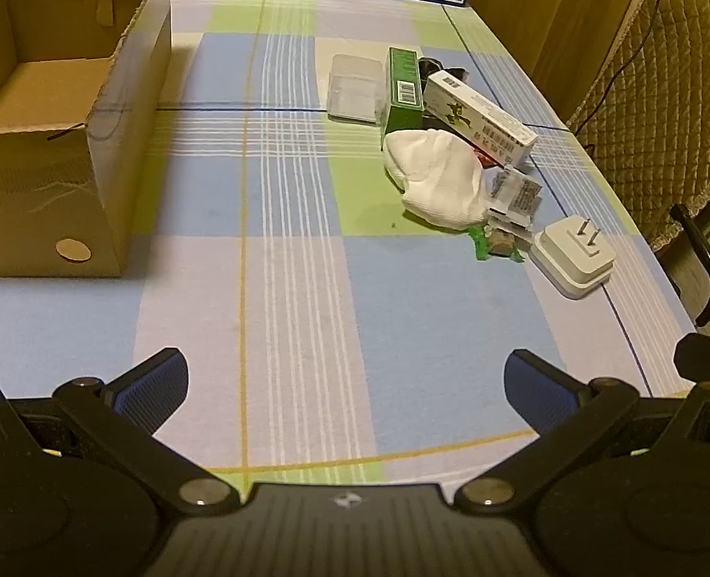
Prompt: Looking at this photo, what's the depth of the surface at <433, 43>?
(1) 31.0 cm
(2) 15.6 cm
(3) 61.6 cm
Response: 3

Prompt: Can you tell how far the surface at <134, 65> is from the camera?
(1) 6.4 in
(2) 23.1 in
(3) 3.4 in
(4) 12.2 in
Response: 4

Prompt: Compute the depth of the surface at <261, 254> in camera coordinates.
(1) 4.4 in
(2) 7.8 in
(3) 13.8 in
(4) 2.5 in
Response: 3

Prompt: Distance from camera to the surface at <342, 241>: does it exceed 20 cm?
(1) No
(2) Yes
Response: 2

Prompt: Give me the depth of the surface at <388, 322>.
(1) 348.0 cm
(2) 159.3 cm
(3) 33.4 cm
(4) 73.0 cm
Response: 3

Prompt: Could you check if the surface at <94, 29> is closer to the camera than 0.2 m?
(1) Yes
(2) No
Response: 2

